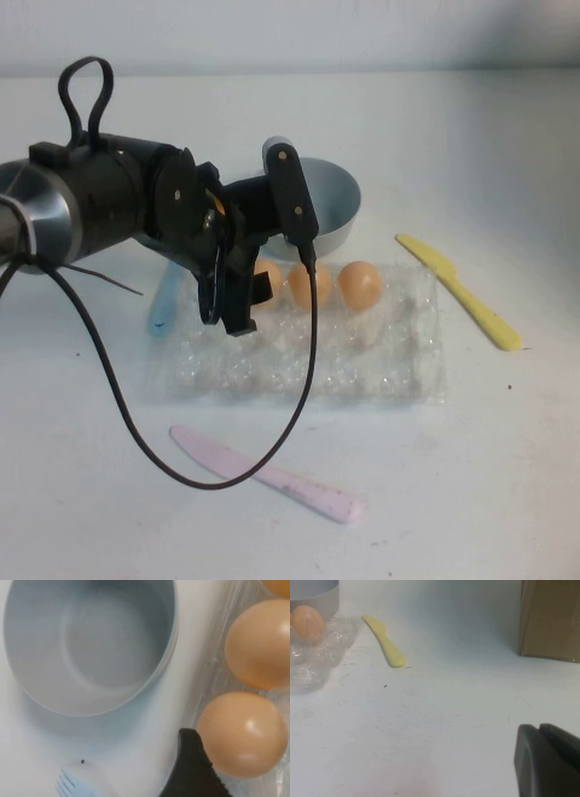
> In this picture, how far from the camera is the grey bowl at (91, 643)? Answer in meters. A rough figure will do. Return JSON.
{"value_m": 0.24}
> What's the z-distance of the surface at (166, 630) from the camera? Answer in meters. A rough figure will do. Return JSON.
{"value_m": 0.21}
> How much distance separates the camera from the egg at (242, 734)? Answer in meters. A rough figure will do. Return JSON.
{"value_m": 0.14}
